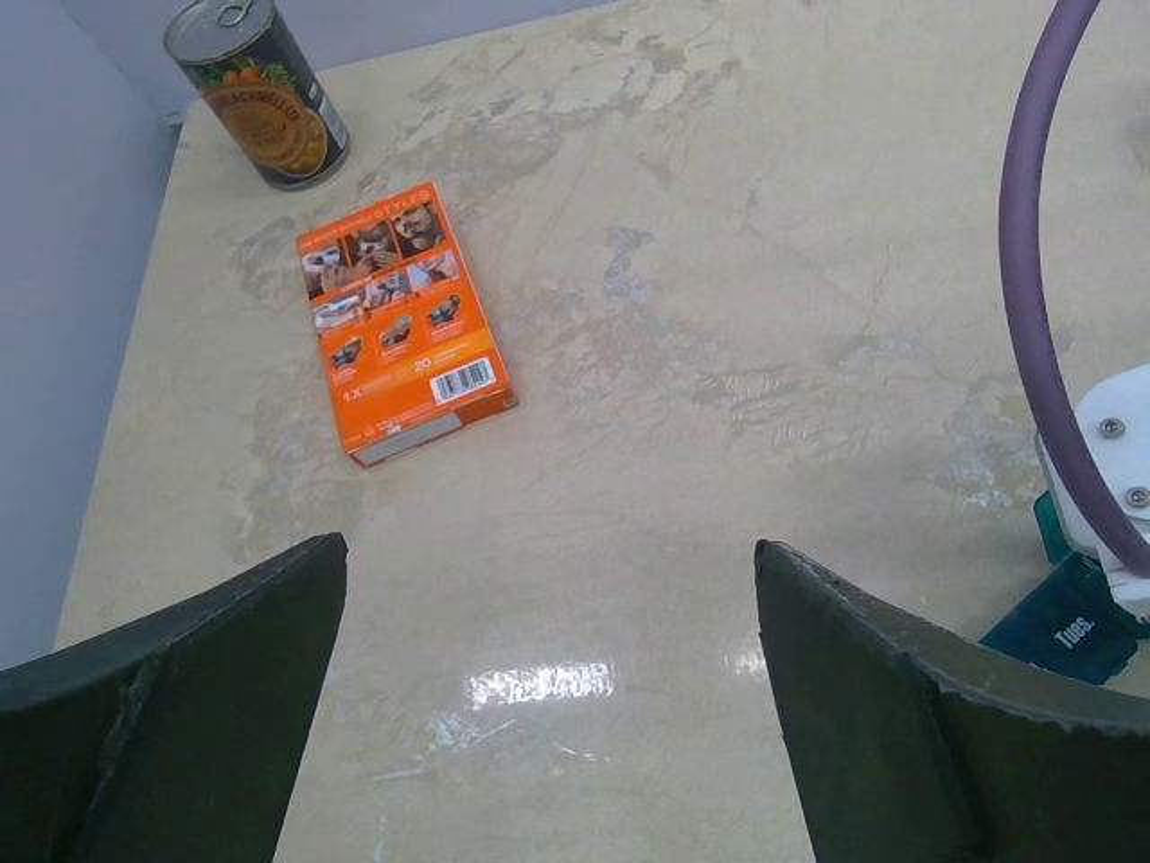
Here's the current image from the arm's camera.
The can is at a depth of 42.6 cm.
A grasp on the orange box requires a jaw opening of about 9.7 cm.
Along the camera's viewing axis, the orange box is 39.9 cm out.
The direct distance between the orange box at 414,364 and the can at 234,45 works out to 23.3 cm.
